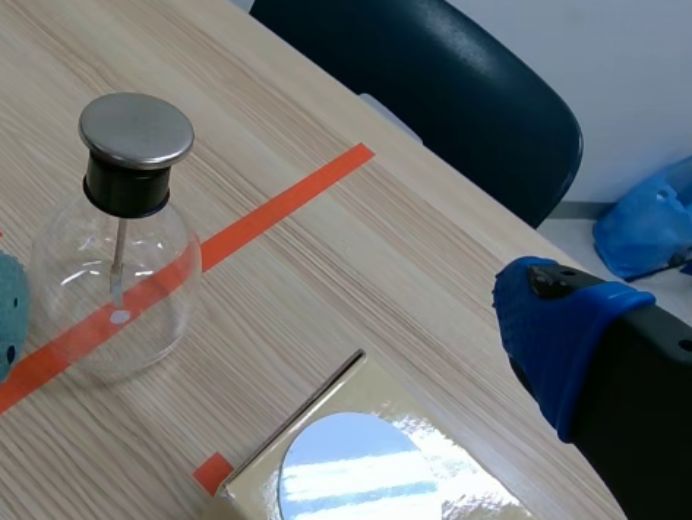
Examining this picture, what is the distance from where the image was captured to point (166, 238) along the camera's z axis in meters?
0.291

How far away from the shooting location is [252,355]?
375mm

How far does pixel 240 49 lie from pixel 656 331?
1.917 feet

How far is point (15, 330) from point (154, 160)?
14.6cm

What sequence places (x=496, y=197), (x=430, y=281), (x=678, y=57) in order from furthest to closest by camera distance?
1. (x=678, y=57)
2. (x=496, y=197)
3. (x=430, y=281)

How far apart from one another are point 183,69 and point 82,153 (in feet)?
0.505

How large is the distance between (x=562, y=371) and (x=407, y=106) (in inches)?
24.05

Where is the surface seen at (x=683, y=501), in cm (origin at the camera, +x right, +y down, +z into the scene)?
(4.1, 2.9, 7.1)

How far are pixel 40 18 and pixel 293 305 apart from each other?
36.9 cm

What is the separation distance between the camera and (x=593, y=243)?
1.876 meters

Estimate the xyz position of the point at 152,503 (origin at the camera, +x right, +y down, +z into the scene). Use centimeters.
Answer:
(-10.3, 13.0, 29.9)

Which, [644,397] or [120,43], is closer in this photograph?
[644,397]

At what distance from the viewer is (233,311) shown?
0.390 m

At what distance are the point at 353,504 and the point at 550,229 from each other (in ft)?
5.724

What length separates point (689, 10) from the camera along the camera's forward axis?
4.244 ft

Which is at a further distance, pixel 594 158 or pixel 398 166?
pixel 594 158

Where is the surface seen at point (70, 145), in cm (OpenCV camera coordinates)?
(-21.3, -8.8, 42.9)

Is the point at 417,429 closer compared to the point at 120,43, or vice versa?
the point at 417,429

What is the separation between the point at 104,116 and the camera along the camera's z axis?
0.808 feet

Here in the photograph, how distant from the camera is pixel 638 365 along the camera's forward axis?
0.078m

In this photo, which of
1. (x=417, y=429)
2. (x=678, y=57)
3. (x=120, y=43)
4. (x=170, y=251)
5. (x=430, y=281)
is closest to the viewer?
(x=417, y=429)

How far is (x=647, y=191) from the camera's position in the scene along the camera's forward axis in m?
1.719

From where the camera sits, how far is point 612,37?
1.283 meters
